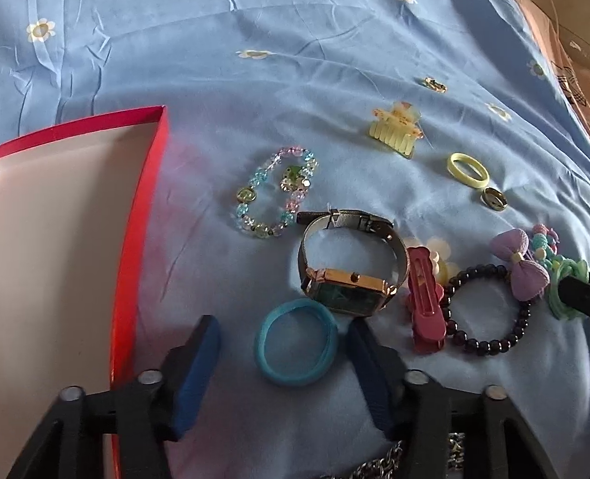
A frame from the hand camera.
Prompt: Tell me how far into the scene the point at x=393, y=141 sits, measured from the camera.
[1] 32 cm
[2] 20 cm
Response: 2

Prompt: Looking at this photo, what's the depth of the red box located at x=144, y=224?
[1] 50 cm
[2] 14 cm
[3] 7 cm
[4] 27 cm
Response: 2

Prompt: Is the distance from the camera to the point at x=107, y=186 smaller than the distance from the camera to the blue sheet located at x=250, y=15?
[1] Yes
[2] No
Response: 1

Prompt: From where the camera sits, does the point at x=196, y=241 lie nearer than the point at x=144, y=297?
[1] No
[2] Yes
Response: 1

